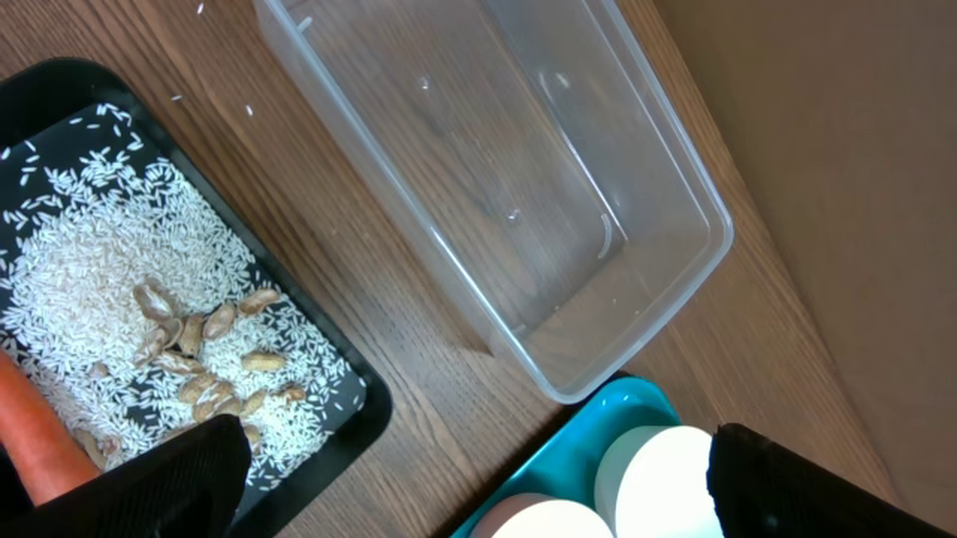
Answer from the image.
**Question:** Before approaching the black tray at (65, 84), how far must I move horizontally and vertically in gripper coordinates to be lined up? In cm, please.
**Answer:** 22.2 to the left and 4.8 up

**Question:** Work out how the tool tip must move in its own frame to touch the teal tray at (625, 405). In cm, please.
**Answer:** 12.6 to the right, 21.8 down and 25.4 forward

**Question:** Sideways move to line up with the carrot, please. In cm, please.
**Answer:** 22.1 to the left

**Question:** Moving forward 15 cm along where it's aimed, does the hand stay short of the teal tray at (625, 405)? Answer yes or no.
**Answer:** Yes

